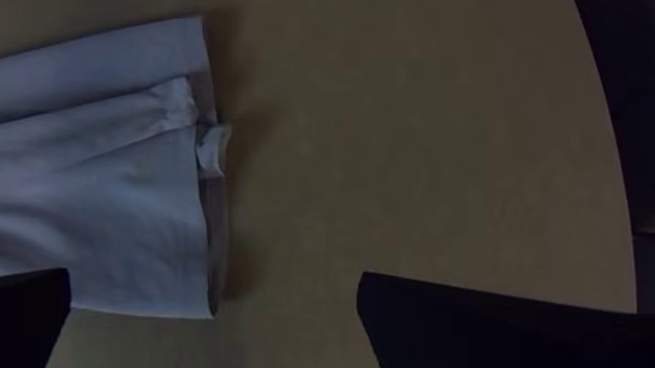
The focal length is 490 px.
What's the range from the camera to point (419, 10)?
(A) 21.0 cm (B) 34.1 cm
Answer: B
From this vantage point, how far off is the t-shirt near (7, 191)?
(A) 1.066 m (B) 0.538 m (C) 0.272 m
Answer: C
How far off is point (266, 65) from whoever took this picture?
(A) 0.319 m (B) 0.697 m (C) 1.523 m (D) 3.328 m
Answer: A
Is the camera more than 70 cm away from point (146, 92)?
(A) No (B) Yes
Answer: A
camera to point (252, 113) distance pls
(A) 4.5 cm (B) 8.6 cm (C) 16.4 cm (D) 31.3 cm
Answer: D
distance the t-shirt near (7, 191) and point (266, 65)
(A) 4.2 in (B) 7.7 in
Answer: B
